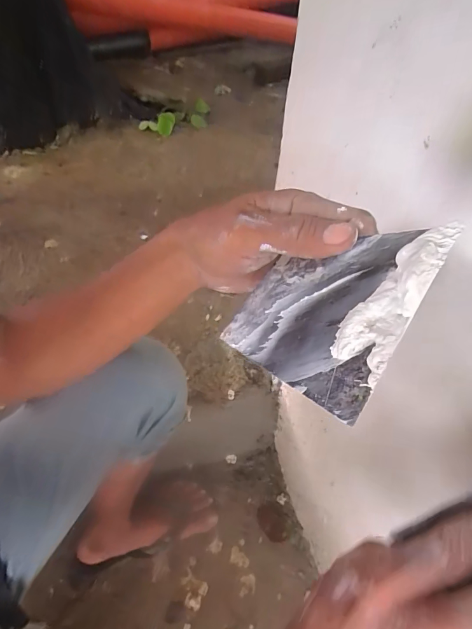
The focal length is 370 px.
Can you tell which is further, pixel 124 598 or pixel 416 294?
pixel 124 598

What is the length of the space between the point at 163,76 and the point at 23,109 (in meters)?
0.53

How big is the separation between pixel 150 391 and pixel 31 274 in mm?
457

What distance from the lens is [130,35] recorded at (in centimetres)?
131.3

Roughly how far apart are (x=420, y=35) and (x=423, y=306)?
0.684 ft

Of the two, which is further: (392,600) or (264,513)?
(264,513)

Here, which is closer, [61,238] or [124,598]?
[124,598]

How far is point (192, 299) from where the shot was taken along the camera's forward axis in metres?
0.70

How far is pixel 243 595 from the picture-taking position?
1.954ft

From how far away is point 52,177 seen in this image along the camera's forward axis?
92.9cm

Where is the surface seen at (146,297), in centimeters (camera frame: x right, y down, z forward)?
(-6.8, -1.2, 28.6)

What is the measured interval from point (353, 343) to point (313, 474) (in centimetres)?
45.5

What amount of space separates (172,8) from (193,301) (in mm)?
1077

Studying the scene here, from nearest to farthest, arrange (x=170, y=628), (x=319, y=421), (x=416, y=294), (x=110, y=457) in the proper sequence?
(x=416, y=294)
(x=110, y=457)
(x=319, y=421)
(x=170, y=628)

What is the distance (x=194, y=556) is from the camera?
0.64m

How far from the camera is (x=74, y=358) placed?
31.3cm

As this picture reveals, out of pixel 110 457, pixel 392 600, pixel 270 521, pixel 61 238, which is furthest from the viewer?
pixel 61 238

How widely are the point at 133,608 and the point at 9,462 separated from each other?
0.37 m

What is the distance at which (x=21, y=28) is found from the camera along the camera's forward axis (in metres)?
0.83

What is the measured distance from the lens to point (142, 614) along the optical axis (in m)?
0.57

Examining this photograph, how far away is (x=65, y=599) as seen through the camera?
22.80 inches

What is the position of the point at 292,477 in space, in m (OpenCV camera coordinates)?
(0.102, 0.288, 0.631)

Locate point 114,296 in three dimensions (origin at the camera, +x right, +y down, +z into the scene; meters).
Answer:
(-0.094, -0.013, 0.291)
